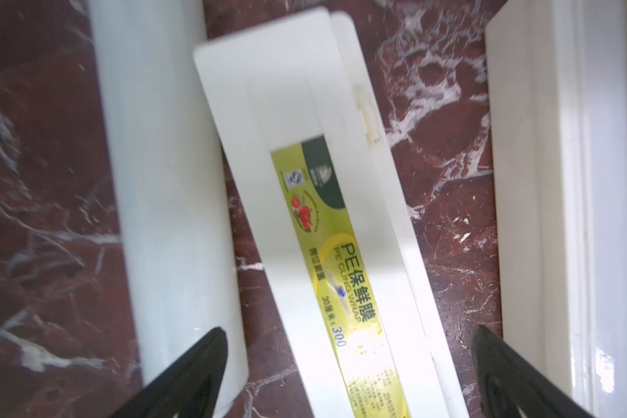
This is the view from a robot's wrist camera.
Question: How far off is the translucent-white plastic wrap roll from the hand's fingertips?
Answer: 22 cm

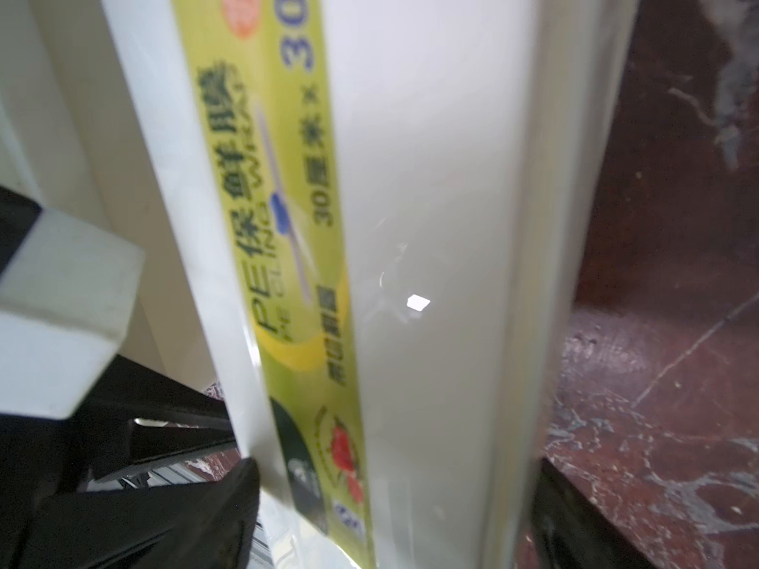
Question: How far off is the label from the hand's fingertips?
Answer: 10 cm

